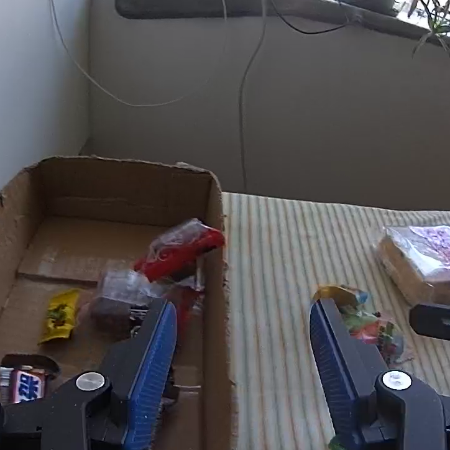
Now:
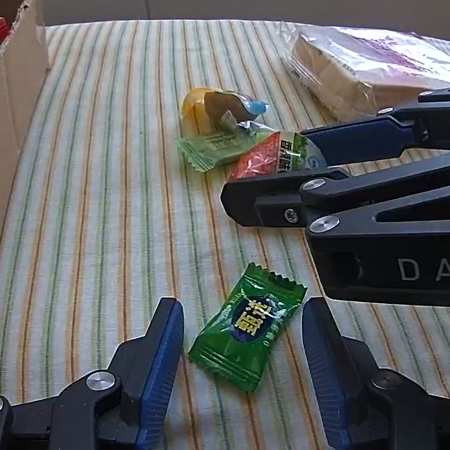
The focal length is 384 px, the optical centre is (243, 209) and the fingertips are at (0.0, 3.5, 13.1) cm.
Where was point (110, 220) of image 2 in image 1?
[277, 369]
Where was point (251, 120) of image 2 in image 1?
[360, 308]
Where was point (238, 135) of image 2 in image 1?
[351, 317]
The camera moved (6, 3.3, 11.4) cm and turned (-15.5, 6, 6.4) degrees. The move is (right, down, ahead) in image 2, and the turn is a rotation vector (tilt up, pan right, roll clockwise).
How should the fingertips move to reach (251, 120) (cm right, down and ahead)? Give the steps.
Match in image 1: (360, 308)
Lens distortion: too large to triangulate
Depth ≈ 18.3 cm
Right of the camera ≈ 0.4 cm
Down from the camera ≈ -4.4 cm
Offset = (right, down, depth) − fingertips = (0.4, -4.4, 18.3) − (0.0, 3.5, 13.1) = (0.4, -7.9, 5.2) cm
Would closing now pinch that exact spot? no
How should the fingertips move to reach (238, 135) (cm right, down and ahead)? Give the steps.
Match in image 1: (351, 317)
Lens distortion: too large to triangulate
Depth ≈ 17.8 cm
Right of the camera = (x − centre x) × depth ÷ focal length = (238 − 243) × 17.8 ÷ 384 = -0.2 cm
Down from the camera = (y − centre y) × depth ÷ focal length = (135 − 209) × 17.8 ÷ 384 = -3.4 cm
Offset = (right, down, depth) − fingertips = (-0.2, -3.4, 17.8) − (0.0, 3.5, 13.1) = (-0.2, -6.9, 4.7) cm
Would closing now pinch that exact spot? no
